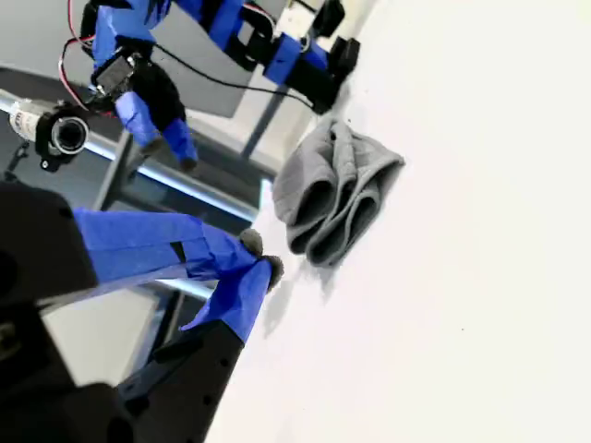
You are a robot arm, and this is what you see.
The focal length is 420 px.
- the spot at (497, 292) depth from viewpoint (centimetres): 18.0
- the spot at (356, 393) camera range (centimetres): 23.8
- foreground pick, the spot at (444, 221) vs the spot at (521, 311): spot at (521, 311)
